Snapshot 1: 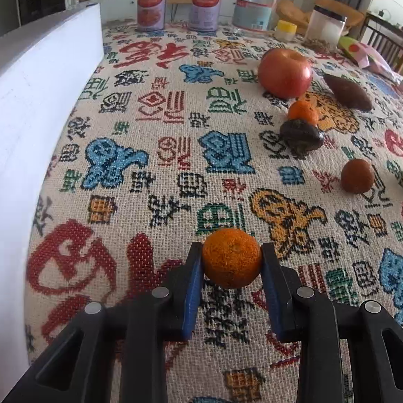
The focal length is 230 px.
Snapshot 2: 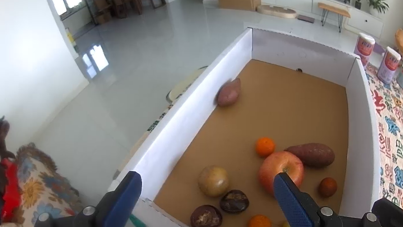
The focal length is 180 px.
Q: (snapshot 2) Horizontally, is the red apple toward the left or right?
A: right
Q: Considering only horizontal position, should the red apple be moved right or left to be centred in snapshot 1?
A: left
